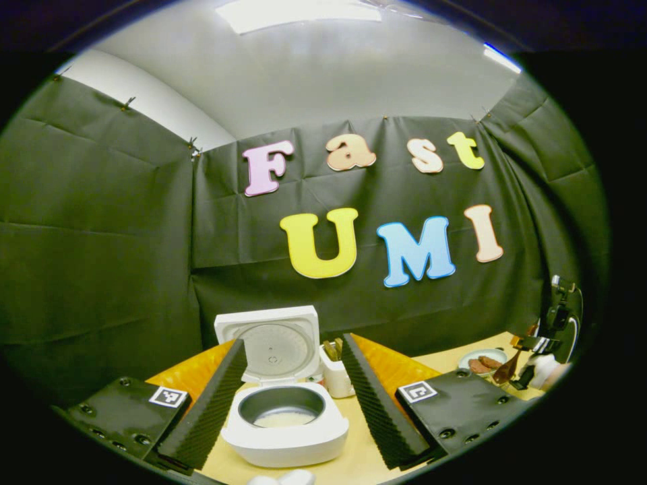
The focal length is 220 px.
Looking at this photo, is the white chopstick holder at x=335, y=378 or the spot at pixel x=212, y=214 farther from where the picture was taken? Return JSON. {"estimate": "spot at pixel x=212, y=214"}
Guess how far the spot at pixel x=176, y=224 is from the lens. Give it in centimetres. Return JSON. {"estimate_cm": 93.8}
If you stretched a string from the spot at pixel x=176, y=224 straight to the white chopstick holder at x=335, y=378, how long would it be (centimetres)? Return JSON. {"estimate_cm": 109.5}
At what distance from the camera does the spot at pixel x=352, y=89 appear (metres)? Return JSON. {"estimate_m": 1.927}
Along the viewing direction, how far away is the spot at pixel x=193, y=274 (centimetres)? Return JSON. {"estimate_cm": 99.0}
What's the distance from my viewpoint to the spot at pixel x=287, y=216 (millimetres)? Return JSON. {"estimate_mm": 1026}
